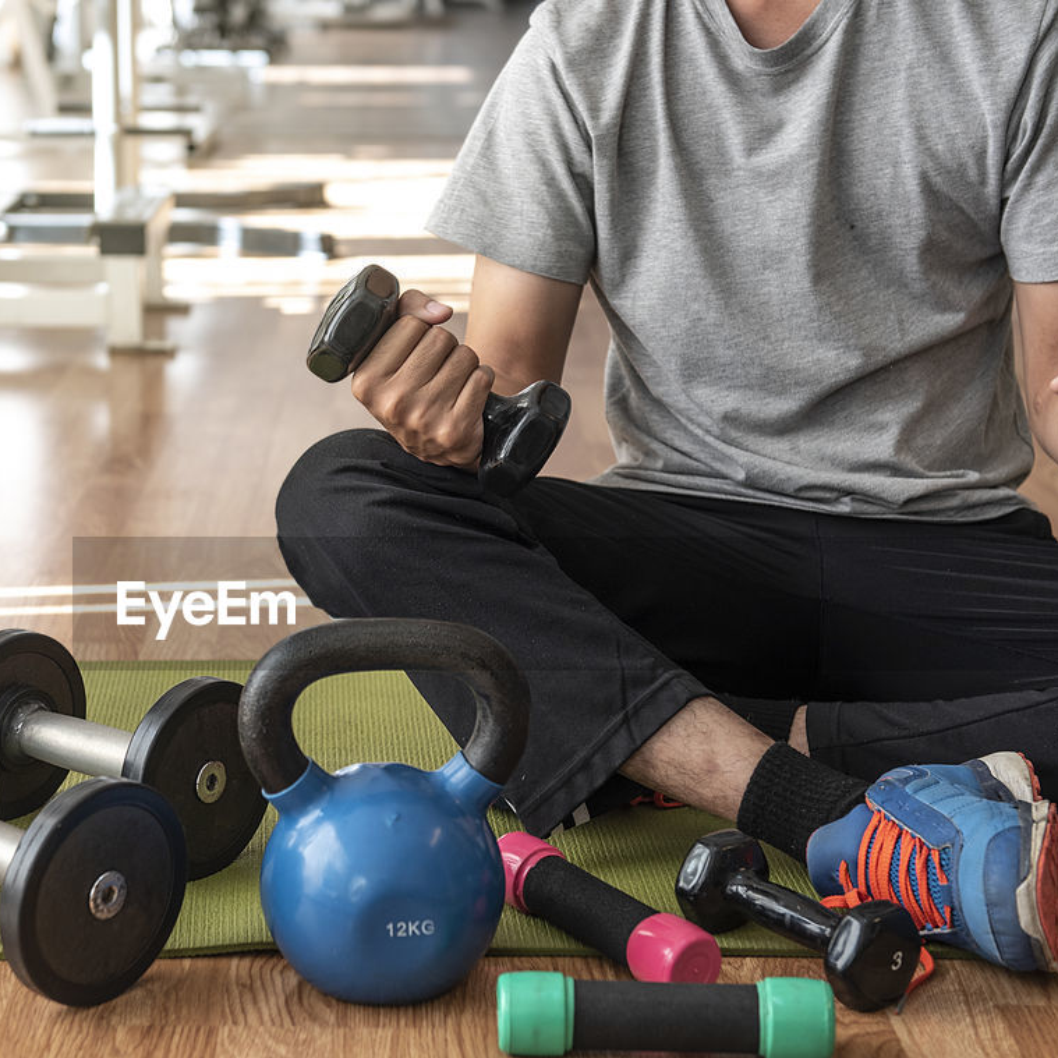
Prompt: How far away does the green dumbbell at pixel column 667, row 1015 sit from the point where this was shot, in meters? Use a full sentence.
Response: The z-distance from the camera to the green dumbbell at pixel column 667, row 1015 is 1.77 m.

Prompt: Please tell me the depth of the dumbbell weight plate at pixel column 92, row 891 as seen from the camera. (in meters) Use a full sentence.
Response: The dumbbell weight plate at pixel column 92, row 891 is at a depth of 1.80 m.

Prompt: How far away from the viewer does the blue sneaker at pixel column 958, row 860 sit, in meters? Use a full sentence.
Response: The blue sneaker at pixel column 958, row 860 appears at a camera distance of 1.87 m.

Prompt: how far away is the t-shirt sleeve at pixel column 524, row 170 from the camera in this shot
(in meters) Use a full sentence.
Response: From where the picture was taken, the t-shirt sleeve at pixel column 524, row 170 is about 2.15 m away.

